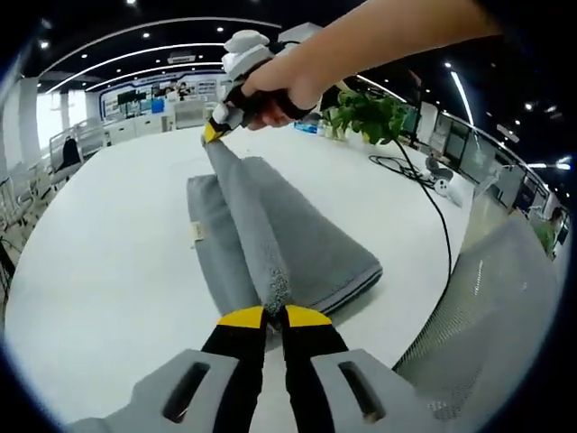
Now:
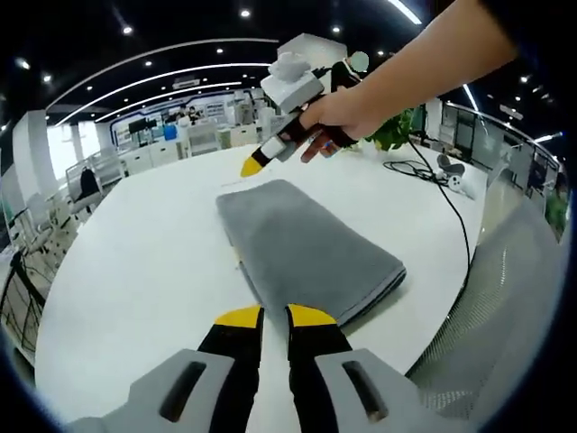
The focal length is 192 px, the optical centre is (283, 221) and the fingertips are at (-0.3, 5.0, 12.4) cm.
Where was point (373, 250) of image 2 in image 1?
[349, 243]
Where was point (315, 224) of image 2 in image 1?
[288, 207]
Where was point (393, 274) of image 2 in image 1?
[369, 272]
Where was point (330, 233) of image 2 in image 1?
[303, 218]
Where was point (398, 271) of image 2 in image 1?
[374, 270]
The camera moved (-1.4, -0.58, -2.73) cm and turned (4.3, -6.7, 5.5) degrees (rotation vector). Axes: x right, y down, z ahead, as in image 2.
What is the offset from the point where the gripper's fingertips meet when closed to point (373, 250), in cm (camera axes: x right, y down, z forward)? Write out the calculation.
In image 1: (349, 243)
Lens distortion: small
Corrected for the turn = (349, 243) rotated by (-4.3, 6.7, -5.5) degrees = (379, 251)
Shift in x = 379 − 373 = 6 px, too small to triangulate
Depth ≈ 24.8 cm
Right of the camera ≈ 12.7 cm
Down from the camera ≈ 4.1 cm
From the fingertips = (right, down, depth) − fingertips = (12.7, 4.1, 24.8) − (-0.3, 5.0, 12.4) = (13.0, -0.9, 12.4) cm
If I closed now, would that point be between the fingertips? no
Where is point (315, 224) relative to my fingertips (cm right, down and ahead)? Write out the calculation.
In image 1: (288, 207)
Lens distortion: small
Corrected for the turn = (288, 207) rotated by (-4.3, 6.7, -5.5) degrees = (310, 220)
Shift in x = 310 − 315 = -5 px, too small to triangulate
Depth ≈ 33.3 cm
Right of the camera ≈ 5.4 cm
Down from the camera ≈ 0.5 cm
From the fingertips = (right, down, depth) − fingertips = (5.4, 0.5, 33.3) − (-0.3, 5.0, 12.4) = (5.7, -4.5, 20.9) cm
If I closed now, would that point be between the fingertips? no
